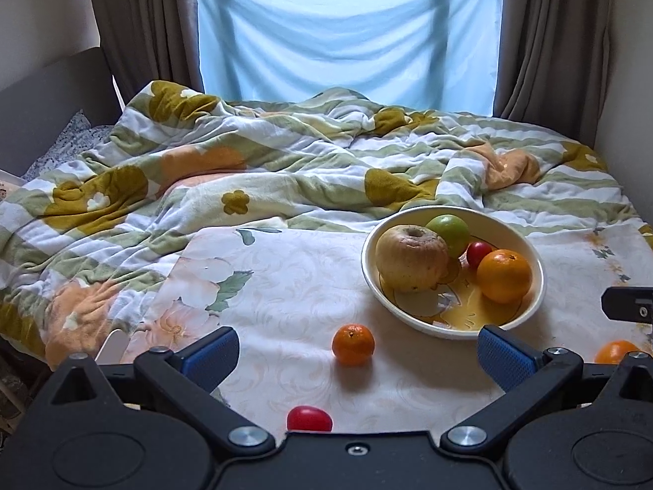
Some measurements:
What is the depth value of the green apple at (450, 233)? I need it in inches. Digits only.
15.1
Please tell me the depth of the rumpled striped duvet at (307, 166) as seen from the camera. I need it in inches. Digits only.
36.0
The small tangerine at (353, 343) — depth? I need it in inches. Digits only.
11.9
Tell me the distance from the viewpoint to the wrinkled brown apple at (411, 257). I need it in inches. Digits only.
13.1
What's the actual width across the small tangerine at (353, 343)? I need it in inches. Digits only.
1.5
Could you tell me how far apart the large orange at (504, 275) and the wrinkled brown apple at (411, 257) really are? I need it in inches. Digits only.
3.7
